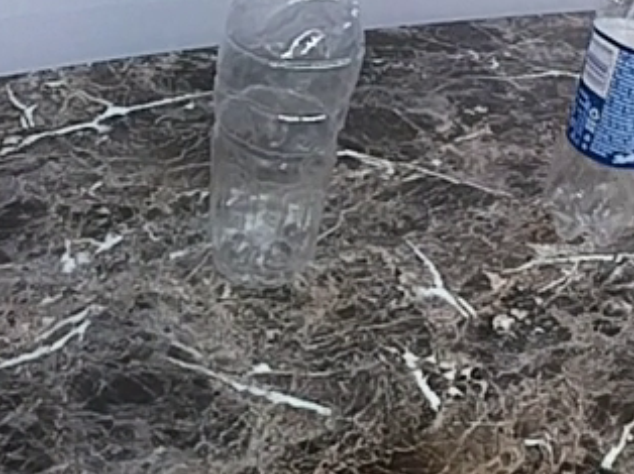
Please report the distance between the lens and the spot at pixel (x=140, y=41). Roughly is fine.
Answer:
About 61 cm.
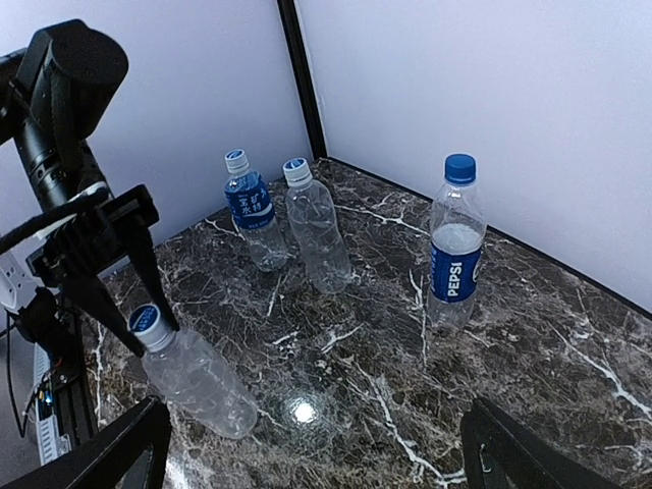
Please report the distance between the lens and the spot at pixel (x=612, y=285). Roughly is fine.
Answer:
About 42 cm.
